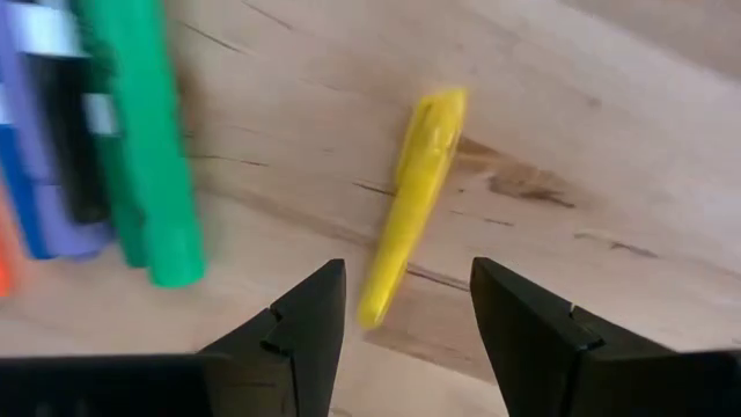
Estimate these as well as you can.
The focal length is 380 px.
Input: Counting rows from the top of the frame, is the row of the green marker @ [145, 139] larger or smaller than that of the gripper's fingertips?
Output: smaller
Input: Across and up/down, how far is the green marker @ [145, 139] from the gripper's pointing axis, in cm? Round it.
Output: left by 8cm / up by 4cm
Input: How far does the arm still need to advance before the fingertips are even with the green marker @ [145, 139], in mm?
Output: 12mm
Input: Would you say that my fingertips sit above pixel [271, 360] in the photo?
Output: yes
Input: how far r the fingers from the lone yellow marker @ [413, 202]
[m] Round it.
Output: 0.03m
